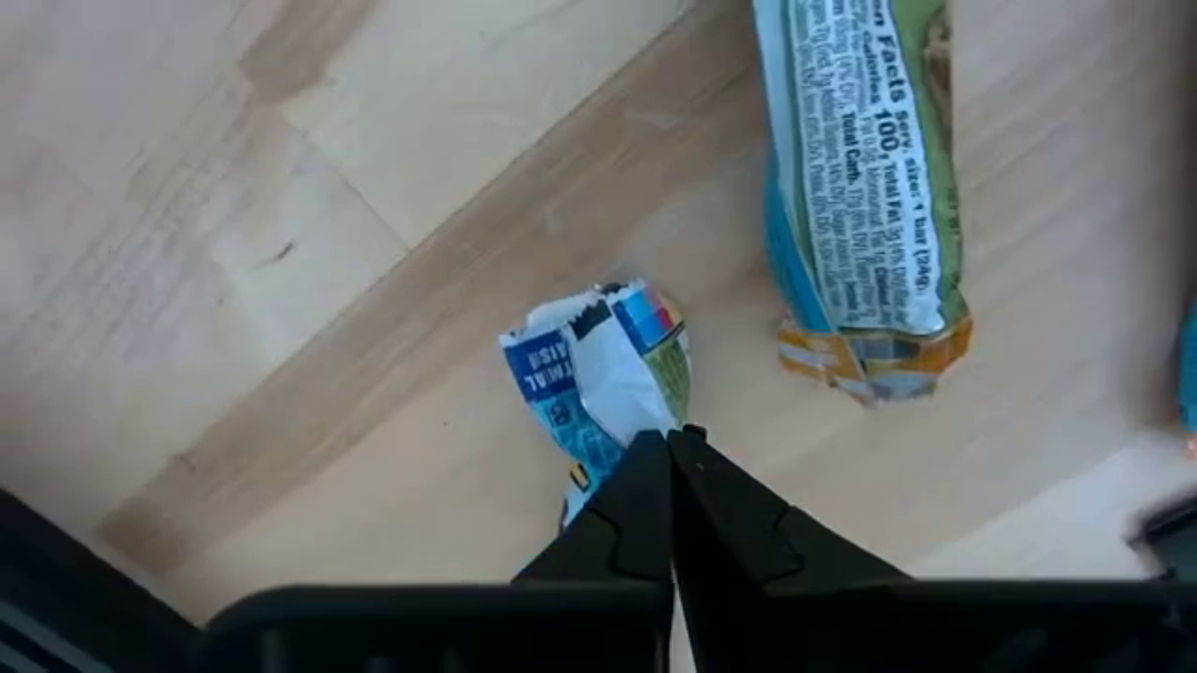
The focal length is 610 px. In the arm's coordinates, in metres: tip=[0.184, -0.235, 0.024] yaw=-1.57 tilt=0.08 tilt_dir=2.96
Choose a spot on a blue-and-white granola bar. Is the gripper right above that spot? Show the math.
Blue-and-white granola bar: pixel (599, 374)
Where the gripper would land: (655, 414)
Offset right in the picture: about -0.011 m
Offset up in the picture: about 0.008 m
Picture right, in the arm's axes = (cos(yaw), sin(yaw)) = (cos(-1.57), sin(-1.57)) = (0.001, -1.000)
Picture up, in the arm's axes = (-sin(yaw), cos(yaw)) = (1.000, 0.001)
Move = offset right * picture right + offset up * picture up = -0.011 * (0.001, -1.000) + 0.008 * (1.000, 0.001) = (0.008, 0.011) m
Target = tip + move = (0.184, -0.235) + (0.008, 0.011) = (0.192, -0.224) m
Distance to move = sqrt(0.008^2 + 0.011^2) = 0.014 m
Lined up (within 0.02 m)? 0.014 < 0.02, so yes
